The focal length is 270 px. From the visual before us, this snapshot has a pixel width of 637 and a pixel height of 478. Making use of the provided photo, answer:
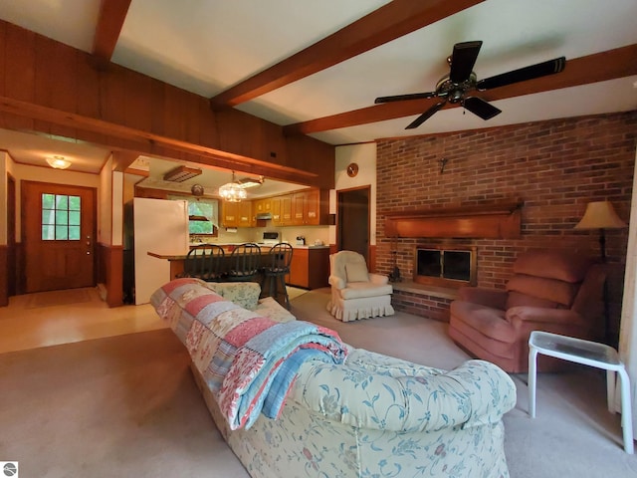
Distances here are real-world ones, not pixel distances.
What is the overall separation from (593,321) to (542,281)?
1.53 feet

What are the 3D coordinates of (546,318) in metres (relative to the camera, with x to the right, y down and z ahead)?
(1.88, 0.65, 2.21)

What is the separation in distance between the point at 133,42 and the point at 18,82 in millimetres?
939

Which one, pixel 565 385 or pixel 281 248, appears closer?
pixel 565 385

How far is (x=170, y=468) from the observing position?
53.9 inches

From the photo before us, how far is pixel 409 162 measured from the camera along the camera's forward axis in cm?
430

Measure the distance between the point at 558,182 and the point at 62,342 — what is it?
18.8ft

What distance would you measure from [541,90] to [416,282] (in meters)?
2.75

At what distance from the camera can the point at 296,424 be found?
994 mm

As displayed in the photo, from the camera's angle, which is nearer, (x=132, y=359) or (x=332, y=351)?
(x=332, y=351)

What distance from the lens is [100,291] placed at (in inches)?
201

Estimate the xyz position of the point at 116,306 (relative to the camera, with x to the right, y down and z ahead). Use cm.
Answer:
(-317, 106, 421)

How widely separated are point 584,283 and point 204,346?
2.99 meters

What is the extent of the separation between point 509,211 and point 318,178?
120 inches

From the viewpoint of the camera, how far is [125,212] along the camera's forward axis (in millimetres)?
4840

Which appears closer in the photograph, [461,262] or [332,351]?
[332,351]

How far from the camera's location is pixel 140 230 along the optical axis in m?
4.39

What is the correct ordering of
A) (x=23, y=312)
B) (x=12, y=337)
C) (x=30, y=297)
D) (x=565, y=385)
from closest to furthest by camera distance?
(x=565, y=385) → (x=12, y=337) → (x=23, y=312) → (x=30, y=297)

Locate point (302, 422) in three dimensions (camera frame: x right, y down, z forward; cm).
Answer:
(-6, 66, 96)

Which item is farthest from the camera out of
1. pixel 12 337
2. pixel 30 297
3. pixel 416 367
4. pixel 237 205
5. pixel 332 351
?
pixel 237 205

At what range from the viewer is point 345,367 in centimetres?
93

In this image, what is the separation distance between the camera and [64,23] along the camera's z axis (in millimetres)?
2055

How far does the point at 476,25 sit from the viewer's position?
186 centimetres
